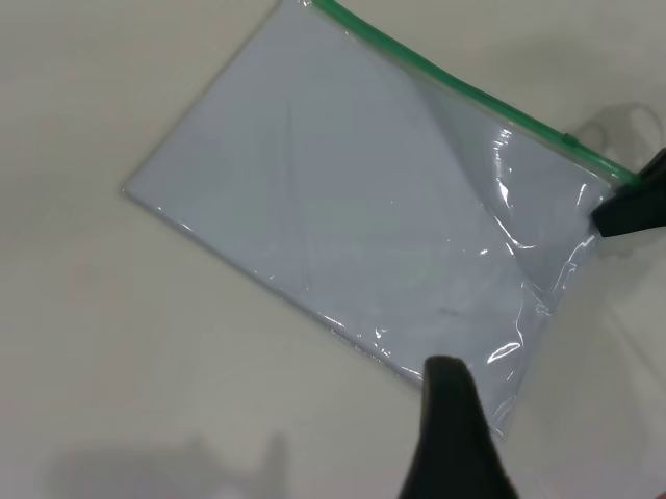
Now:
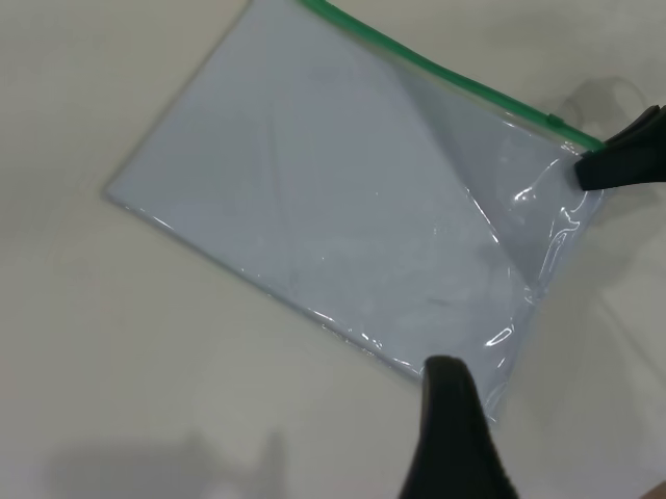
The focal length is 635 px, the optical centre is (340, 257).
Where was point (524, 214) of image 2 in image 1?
[538, 229]
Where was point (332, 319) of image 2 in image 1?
[341, 324]
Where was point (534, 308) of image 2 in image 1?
[545, 323]
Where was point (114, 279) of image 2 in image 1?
[128, 275]
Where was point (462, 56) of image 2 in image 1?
[481, 71]
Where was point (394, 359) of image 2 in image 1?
[402, 367]
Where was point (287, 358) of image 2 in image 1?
[295, 361]
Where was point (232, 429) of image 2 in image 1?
[237, 430]
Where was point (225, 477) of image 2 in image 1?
[228, 478]
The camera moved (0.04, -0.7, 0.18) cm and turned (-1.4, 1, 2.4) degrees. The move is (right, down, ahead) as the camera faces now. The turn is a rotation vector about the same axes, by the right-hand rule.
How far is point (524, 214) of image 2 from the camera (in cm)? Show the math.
In image 1: (538, 229)
Lens distortion: small
Without the rotation = (538, 229) rotated by (1.4, -1, -2.4) degrees = (525, 206)
Shift in y = 206 - 214 = -8 px, too small to triangulate
Estimated depth ≈ 50.6 cm
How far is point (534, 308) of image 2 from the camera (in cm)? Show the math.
In image 1: (545, 323)
Lens distortion: small
Without the rotation = (545, 323) rotated by (1.4, -1, -2.4) degrees = (535, 299)
Shift in y = 299 - 308 = -9 px, too small to triangulate
Estimated depth ≈ 49.0 cm
